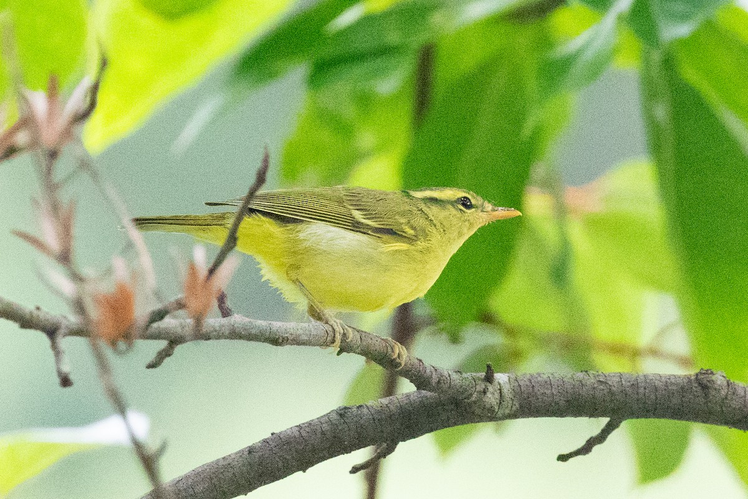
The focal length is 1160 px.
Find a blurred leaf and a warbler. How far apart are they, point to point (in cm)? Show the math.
Blurred leaf: pixel (479, 155), depth ≈ 33.6 cm
Warbler: pixel (345, 243), depth ≈ 33.3 cm
Offset in the image plane ≈ 4.7 cm
Depth offset = 33.6 - 33.3 = 0.3 cm
Total distance = √(offset in the image plane² + depth offset²) = √(4.7² + 0.3²) = 4.7 cm
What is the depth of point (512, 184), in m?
0.33
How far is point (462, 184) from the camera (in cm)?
33.1
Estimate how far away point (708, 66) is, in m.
0.34
